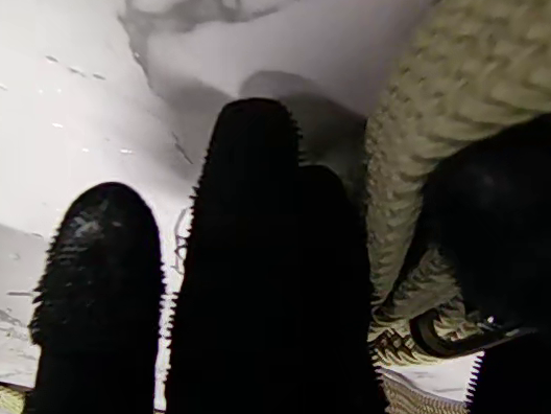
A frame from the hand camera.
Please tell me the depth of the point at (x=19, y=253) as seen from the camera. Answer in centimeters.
About 18.6 centimeters.
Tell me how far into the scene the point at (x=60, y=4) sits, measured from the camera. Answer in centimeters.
About 10.0 centimeters.
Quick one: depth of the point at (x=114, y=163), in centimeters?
About 13.9 centimeters.
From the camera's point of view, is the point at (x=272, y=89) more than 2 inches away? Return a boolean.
True
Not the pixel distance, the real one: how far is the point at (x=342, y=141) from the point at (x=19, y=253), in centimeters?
About 11.6 centimeters.
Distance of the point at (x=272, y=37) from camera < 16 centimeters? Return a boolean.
True
